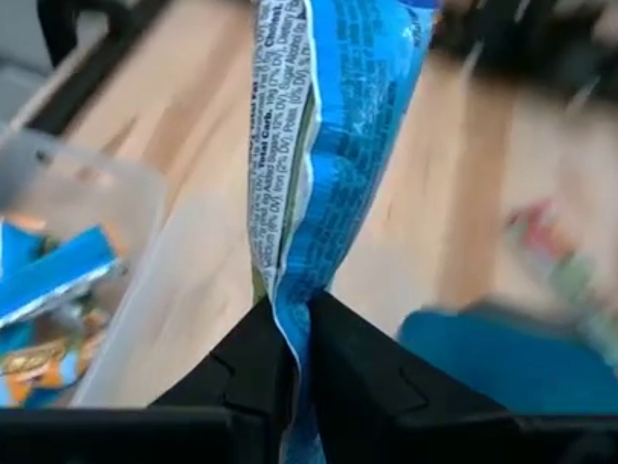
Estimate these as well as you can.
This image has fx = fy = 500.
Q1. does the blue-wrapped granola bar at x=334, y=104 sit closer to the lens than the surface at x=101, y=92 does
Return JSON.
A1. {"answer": true}

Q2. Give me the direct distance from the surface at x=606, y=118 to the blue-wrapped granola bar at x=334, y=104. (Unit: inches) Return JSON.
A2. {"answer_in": 20.3}

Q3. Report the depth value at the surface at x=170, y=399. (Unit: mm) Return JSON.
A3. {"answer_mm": 61}

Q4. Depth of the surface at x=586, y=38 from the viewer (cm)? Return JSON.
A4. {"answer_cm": 49.0}

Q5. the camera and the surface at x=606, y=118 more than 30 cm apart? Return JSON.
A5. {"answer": true}

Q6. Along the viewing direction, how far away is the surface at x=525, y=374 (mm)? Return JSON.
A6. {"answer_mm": 305}

